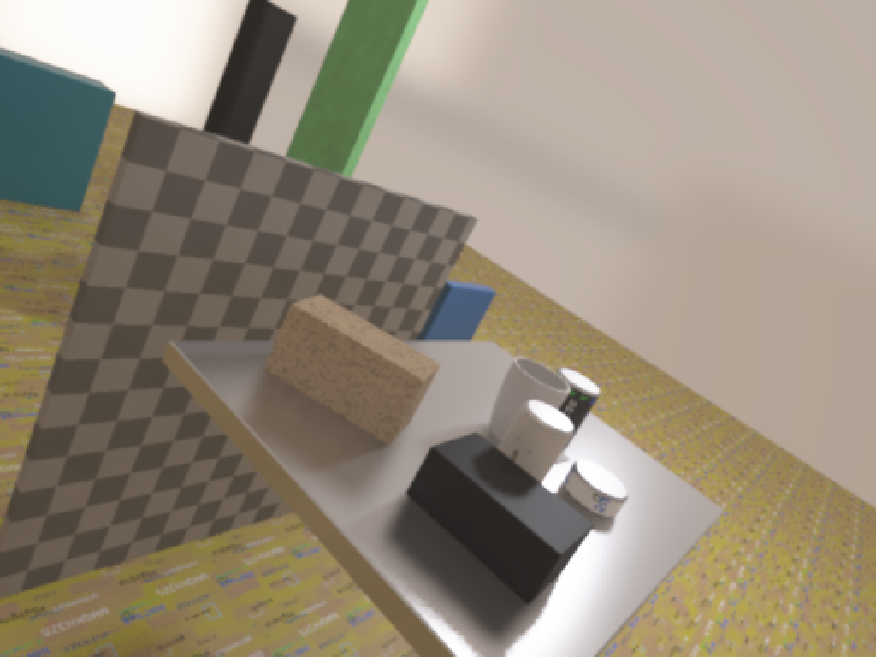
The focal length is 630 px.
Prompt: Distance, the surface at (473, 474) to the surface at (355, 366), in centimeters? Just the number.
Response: 19.8

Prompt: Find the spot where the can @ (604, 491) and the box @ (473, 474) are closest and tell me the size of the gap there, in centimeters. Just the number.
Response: 16.0

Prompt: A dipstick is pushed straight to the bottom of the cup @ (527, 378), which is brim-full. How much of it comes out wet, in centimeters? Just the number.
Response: 10.2

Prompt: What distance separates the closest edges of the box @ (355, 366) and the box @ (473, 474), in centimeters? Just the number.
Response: 6.9

